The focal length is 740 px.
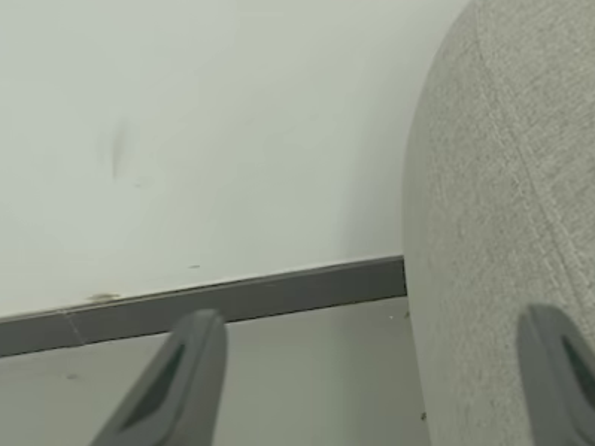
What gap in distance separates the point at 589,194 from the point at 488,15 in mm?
120

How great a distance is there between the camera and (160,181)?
538 mm

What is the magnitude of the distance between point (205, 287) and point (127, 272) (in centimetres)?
6.3

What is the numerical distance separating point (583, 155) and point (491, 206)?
0.035 metres

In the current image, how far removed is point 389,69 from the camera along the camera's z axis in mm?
480

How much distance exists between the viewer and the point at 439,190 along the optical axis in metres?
0.276

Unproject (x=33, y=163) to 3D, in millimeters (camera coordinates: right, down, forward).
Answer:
(-180, -40, 526)

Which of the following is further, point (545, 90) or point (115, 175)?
point (115, 175)

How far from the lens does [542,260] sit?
195 mm

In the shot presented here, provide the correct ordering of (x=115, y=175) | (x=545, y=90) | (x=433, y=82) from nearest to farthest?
(x=545, y=90) < (x=433, y=82) < (x=115, y=175)

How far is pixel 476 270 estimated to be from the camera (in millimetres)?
228

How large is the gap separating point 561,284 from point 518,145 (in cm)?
5.8

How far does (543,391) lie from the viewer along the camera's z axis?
3.43 inches

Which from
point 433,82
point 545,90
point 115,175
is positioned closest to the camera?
point 545,90

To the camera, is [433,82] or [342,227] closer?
[433,82]

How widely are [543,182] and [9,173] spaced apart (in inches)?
16.67

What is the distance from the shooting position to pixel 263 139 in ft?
1.691

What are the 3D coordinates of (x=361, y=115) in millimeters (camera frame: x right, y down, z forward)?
(45, -71, 502)

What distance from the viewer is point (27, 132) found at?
0.509m

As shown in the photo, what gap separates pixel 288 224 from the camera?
56.7cm

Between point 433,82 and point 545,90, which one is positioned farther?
point 433,82

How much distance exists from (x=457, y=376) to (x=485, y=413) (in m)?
0.031

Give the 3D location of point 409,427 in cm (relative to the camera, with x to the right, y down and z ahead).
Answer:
(8.4, 15.0, 52.6)
